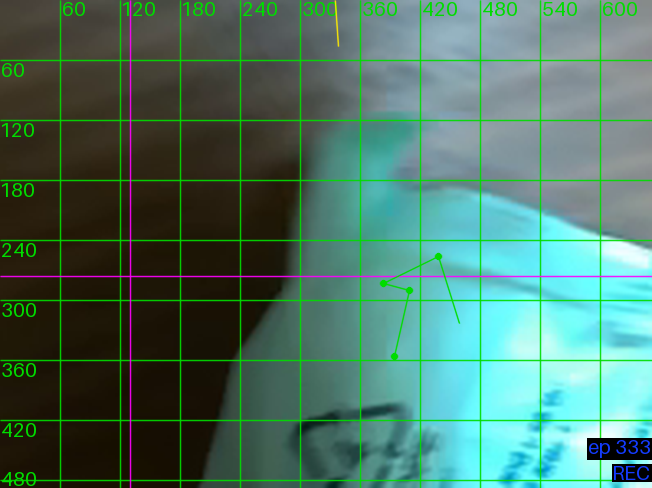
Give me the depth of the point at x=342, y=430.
0.088 m
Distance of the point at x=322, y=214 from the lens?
0.100 m
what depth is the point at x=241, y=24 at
0.107 m
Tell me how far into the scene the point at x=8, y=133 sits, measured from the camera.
0.106 m
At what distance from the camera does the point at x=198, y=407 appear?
0.110 m
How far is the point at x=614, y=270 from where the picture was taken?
0.104 m
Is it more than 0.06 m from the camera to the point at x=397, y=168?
yes
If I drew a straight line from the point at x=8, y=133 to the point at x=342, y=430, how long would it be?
0.046 m
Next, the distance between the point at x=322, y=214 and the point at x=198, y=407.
0.026 m
